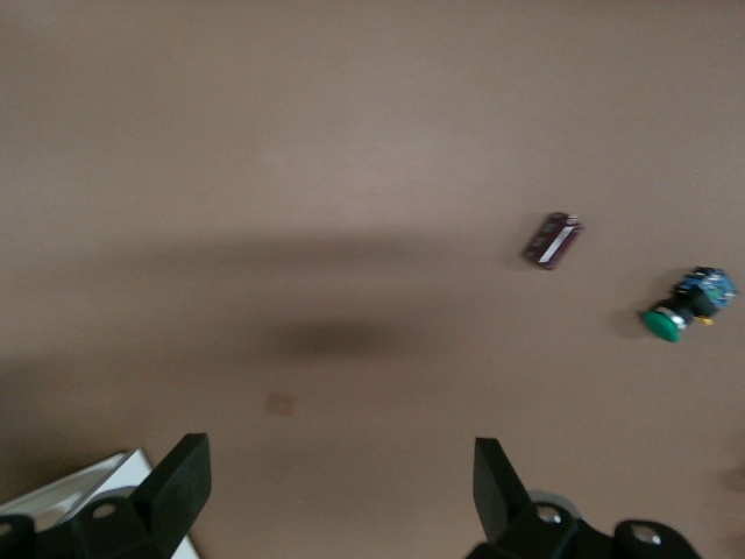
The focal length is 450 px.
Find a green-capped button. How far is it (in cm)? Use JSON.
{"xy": [681, 310], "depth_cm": 43.1}
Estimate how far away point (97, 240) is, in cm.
44.0
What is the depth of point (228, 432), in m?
0.475
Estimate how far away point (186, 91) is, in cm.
41.7
